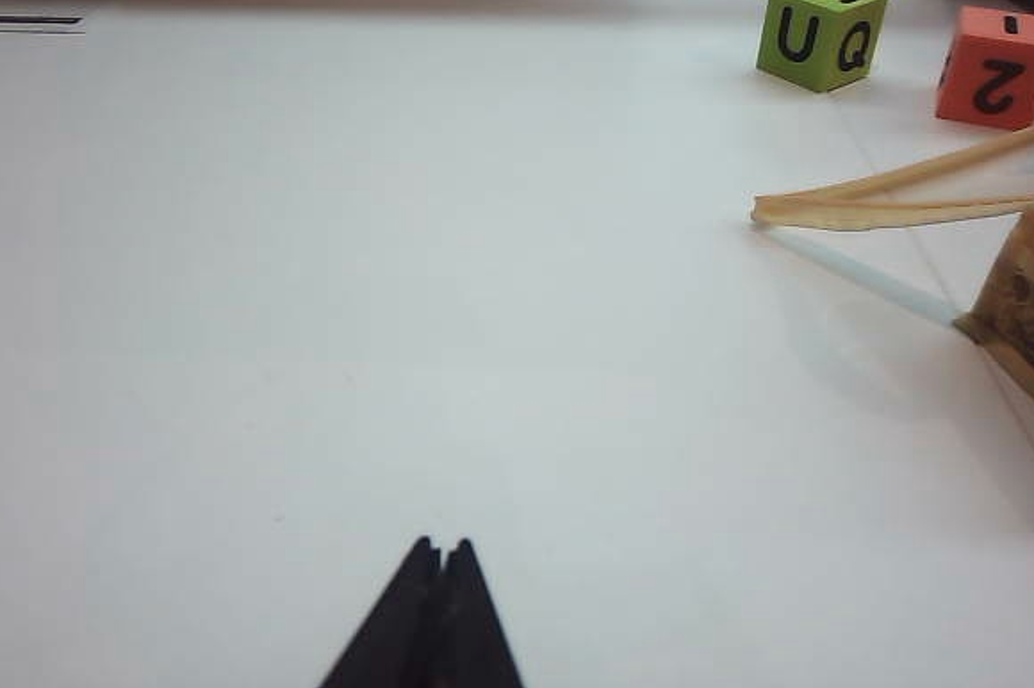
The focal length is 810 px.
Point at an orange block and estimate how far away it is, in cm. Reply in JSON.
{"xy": [1002, 52], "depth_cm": 44.8}
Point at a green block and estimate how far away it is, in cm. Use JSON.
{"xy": [824, 20], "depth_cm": 48.1}
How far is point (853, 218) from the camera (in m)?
0.373
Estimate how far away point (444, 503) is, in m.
0.254
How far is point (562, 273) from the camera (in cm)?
35.2
